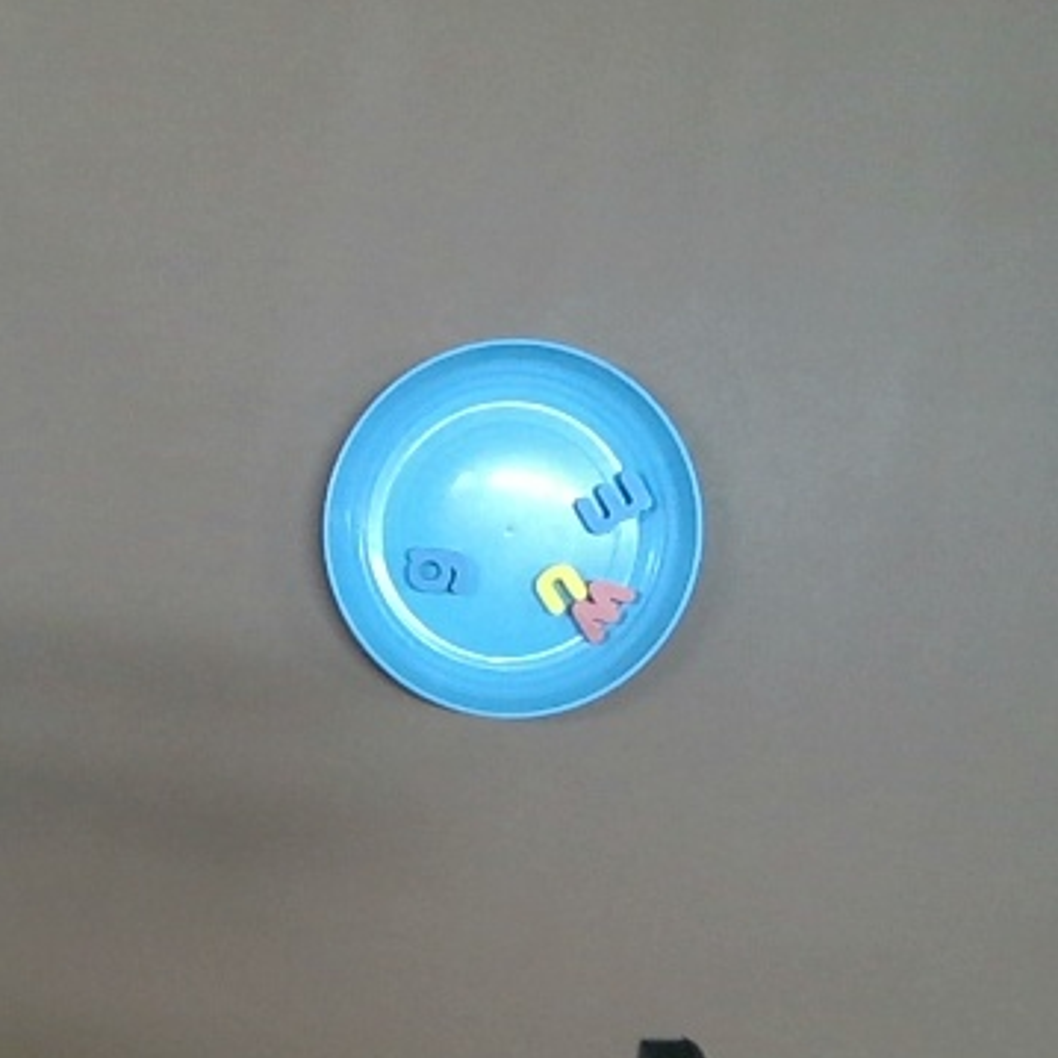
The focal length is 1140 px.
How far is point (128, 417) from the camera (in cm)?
62.1
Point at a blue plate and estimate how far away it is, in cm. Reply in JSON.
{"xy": [514, 499], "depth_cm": 61.3}
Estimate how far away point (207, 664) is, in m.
0.632
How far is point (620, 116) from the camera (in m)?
0.597
